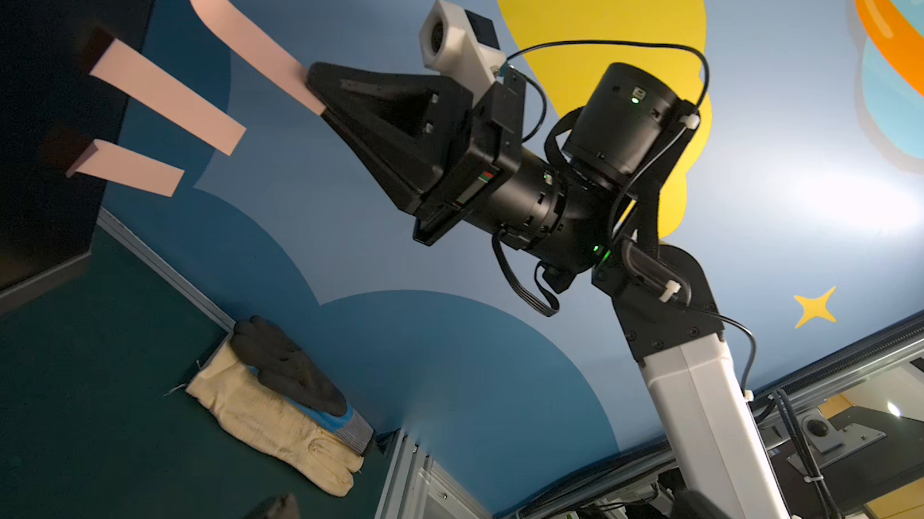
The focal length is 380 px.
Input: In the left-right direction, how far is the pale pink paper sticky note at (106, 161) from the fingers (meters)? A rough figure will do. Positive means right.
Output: -0.20
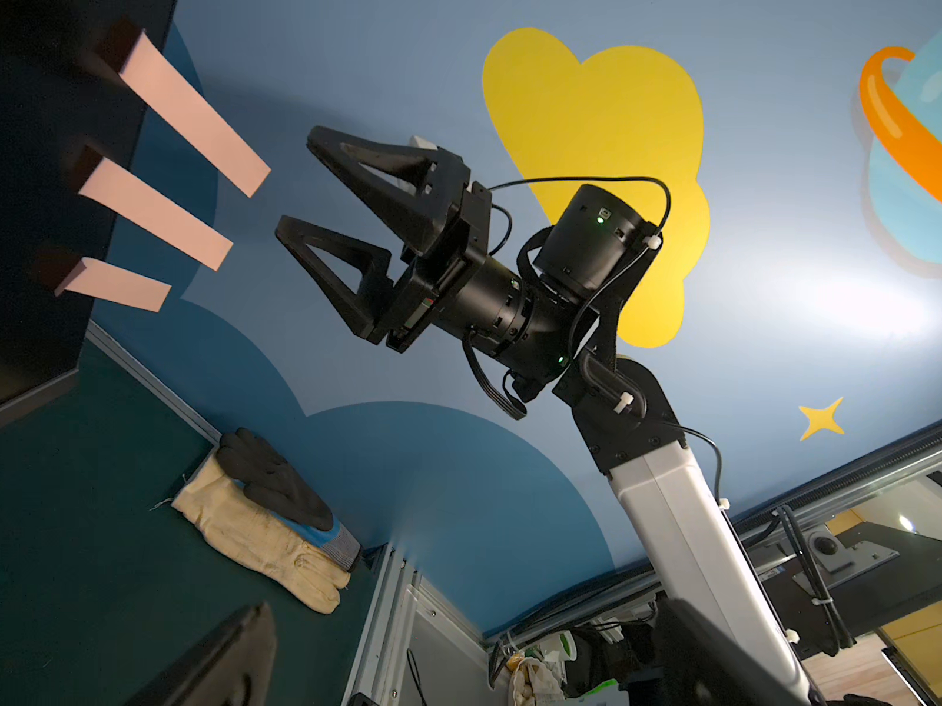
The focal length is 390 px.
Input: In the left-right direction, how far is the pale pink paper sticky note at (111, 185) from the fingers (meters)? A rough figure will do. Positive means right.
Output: -0.16
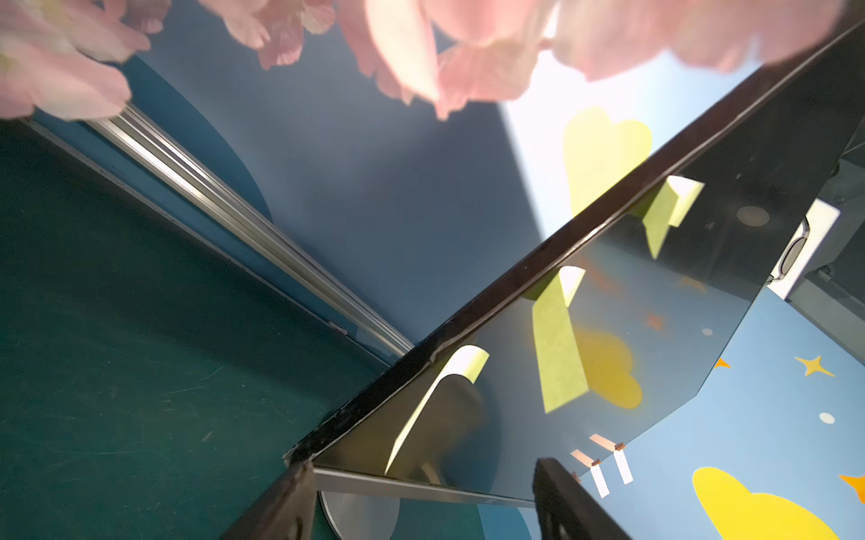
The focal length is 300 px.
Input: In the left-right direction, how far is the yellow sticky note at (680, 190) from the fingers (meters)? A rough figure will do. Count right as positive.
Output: +0.12
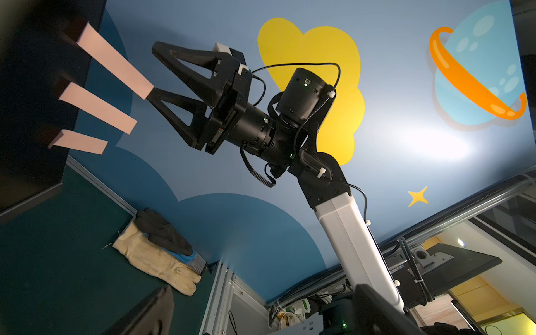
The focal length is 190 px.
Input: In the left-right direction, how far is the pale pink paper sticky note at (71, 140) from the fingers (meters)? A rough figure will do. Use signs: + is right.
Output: -0.21
